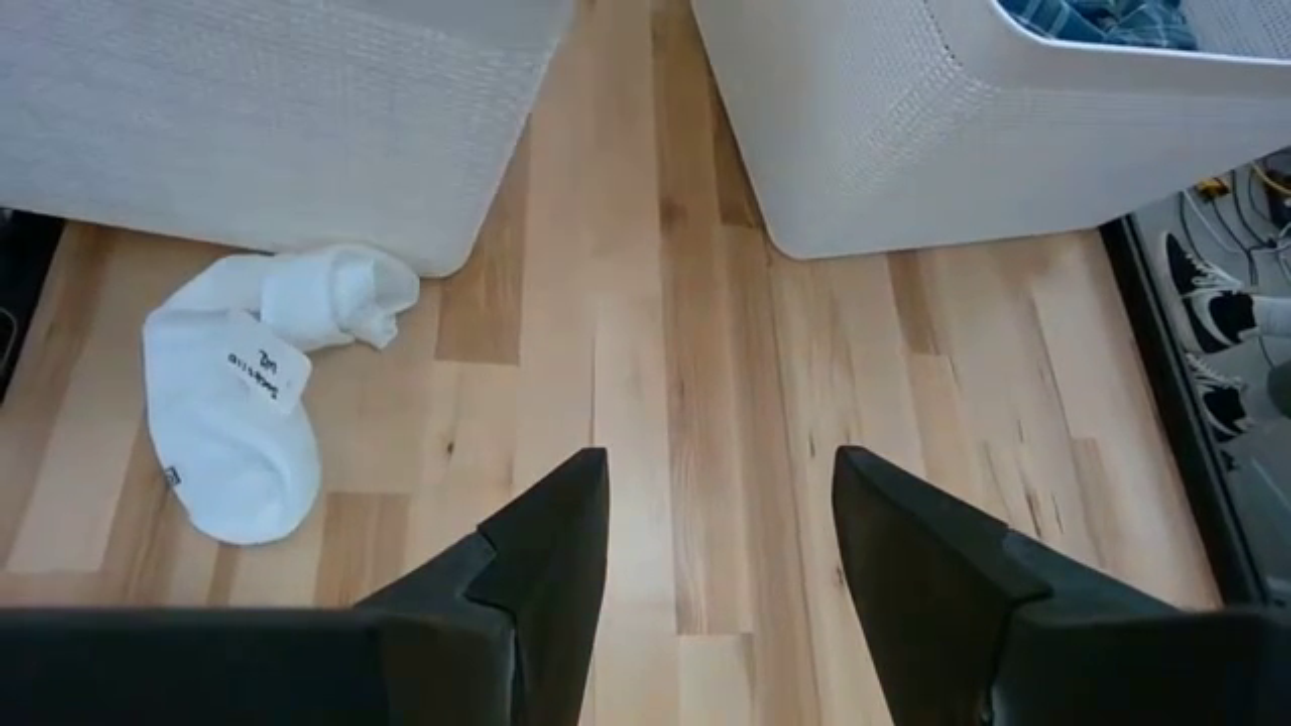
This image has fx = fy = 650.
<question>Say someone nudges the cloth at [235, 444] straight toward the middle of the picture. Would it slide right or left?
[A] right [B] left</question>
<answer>A</answer>
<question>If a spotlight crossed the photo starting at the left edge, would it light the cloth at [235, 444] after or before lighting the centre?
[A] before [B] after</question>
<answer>A</answer>
